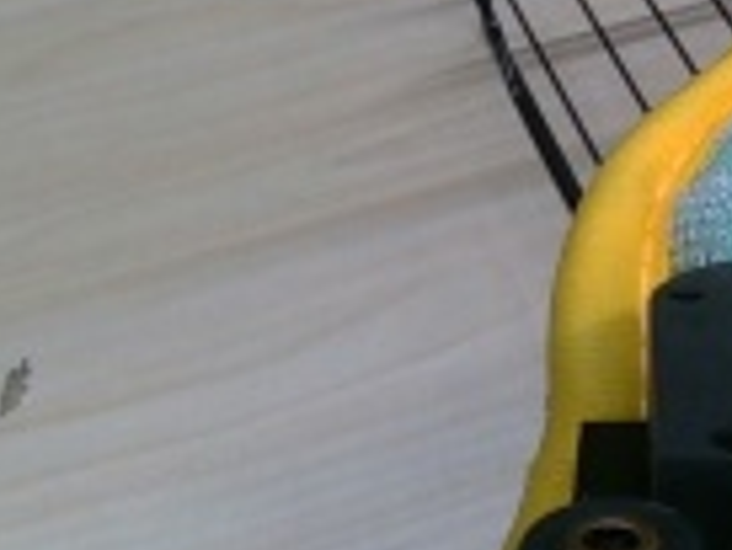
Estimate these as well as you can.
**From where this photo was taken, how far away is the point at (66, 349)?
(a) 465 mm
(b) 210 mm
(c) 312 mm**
c

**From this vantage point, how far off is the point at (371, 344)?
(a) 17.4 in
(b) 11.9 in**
b

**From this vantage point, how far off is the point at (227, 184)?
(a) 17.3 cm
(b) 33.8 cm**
b

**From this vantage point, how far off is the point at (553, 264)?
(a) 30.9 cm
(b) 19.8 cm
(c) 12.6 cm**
a

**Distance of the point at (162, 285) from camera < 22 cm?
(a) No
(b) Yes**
a

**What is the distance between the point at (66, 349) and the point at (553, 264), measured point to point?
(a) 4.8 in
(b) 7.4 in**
a

